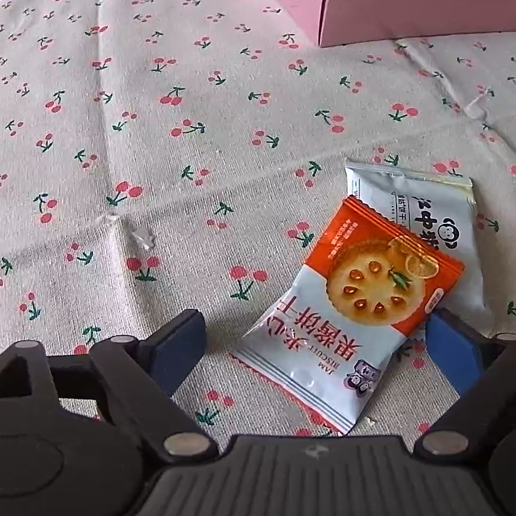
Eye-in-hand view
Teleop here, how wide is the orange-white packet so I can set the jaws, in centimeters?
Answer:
4.3 centimeters.
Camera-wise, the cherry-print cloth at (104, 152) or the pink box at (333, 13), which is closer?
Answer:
The cherry-print cloth.
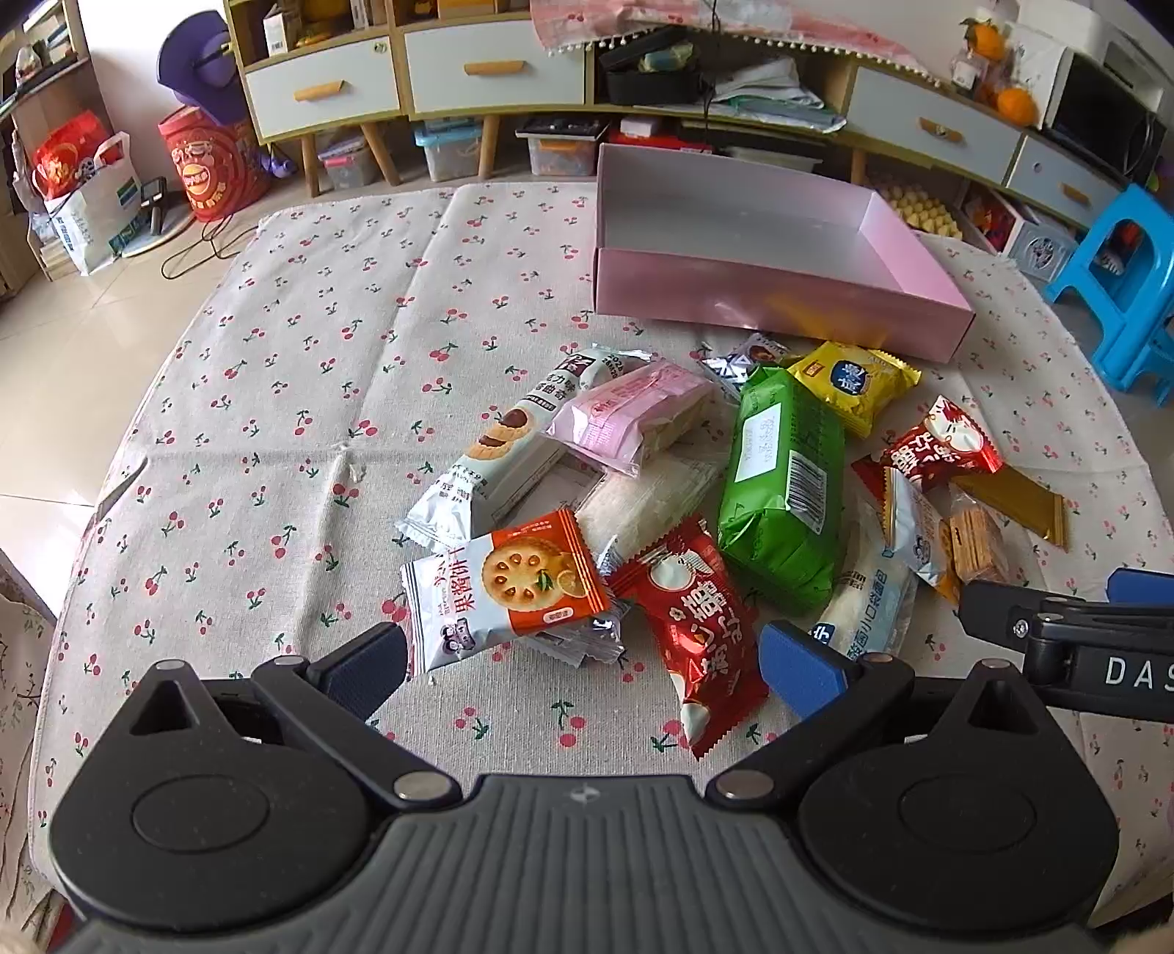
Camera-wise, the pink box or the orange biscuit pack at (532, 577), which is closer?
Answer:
The orange biscuit pack.
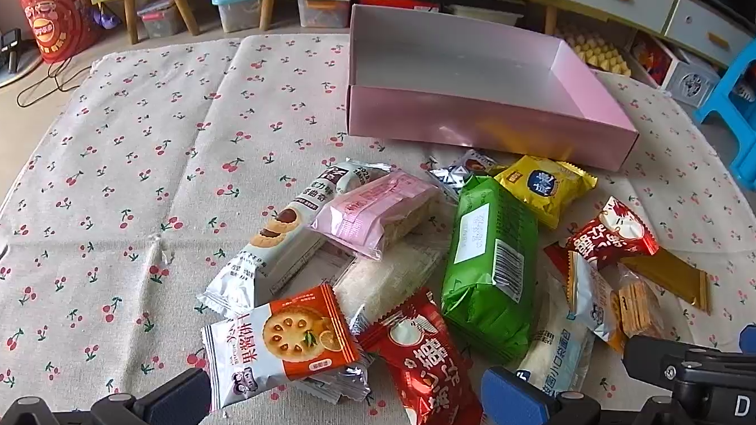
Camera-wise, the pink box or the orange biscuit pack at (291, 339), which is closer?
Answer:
The orange biscuit pack.
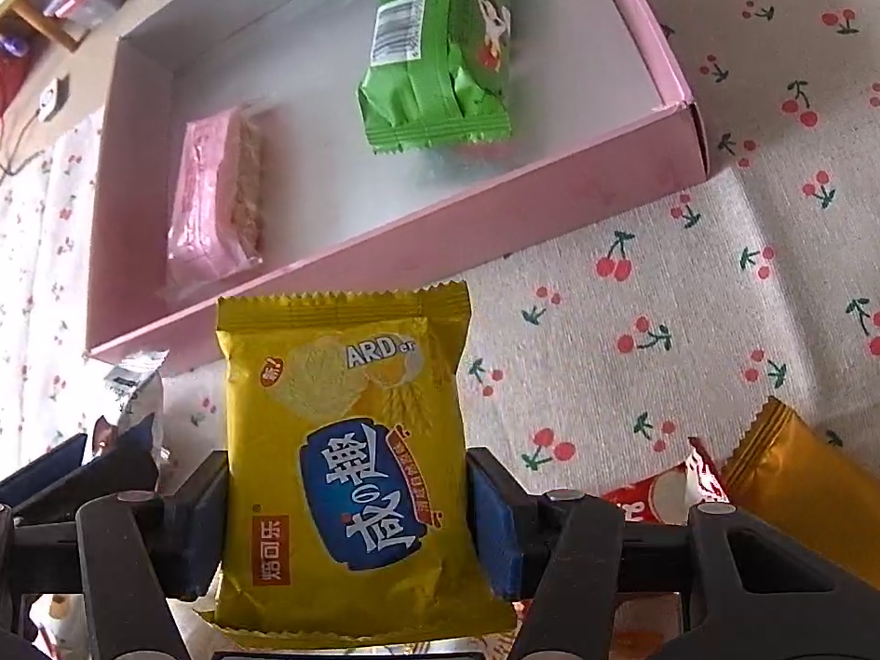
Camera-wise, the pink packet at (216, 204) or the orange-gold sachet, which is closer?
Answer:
The orange-gold sachet.
